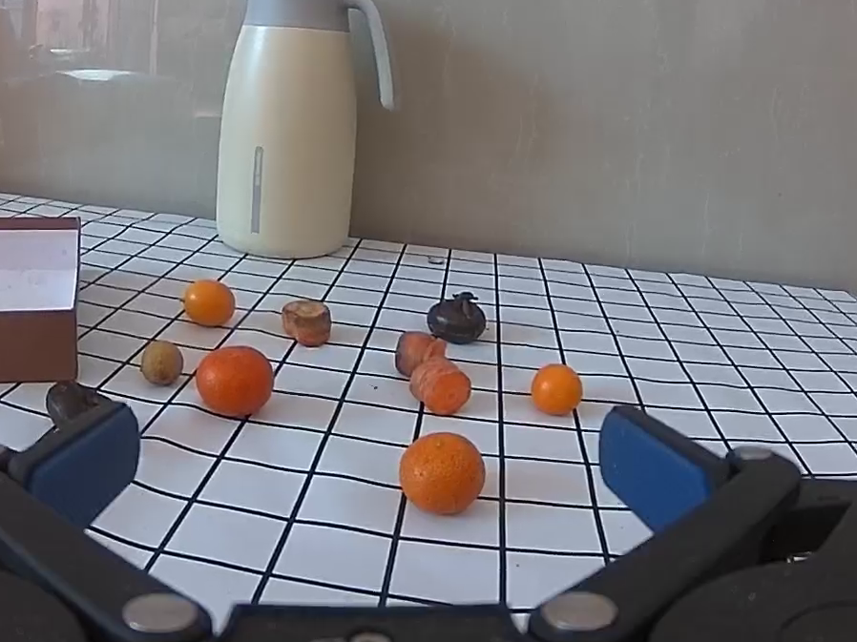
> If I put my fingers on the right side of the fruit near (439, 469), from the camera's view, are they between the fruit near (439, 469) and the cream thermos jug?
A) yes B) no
B)
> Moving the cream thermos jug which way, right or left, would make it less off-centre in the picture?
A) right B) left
A)
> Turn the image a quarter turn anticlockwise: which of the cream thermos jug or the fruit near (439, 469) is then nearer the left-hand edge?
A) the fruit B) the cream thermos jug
B)
